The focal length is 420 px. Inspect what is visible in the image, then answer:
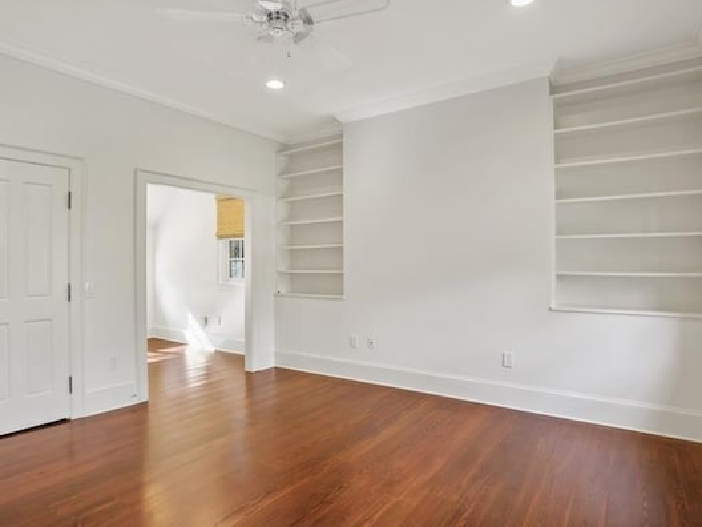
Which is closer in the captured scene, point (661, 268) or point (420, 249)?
point (661, 268)

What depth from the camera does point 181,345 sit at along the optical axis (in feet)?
22.4

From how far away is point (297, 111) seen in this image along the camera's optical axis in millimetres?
4569

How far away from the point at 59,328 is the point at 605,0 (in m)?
4.61

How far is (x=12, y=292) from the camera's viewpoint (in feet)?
10.3

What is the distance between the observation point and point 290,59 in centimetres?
339

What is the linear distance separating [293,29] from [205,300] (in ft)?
16.4

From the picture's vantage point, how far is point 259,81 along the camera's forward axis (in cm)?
379

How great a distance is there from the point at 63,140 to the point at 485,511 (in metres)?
4.00

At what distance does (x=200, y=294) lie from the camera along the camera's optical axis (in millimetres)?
6754

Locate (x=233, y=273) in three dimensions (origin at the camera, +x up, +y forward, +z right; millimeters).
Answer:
(-158, 6528, -1849)

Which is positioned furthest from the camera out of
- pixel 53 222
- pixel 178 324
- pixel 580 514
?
pixel 178 324

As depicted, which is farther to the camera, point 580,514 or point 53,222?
point 53,222

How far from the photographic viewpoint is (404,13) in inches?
110

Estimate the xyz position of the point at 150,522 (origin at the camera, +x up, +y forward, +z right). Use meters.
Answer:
(-1.28, 2.05, -1.00)

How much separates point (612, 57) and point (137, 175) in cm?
418

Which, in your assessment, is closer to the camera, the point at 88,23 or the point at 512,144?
the point at 88,23

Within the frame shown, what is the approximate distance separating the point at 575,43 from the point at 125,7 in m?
3.17

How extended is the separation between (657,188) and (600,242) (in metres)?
0.57

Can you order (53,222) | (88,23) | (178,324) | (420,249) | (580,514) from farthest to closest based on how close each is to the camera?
(178,324)
(420,249)
(53,222)
(88,23)
(580,514)

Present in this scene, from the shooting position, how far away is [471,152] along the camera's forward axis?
398 cm

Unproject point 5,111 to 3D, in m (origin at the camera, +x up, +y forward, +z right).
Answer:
(1.13, 3.07, -2.57)

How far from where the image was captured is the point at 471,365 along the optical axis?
3.97 m
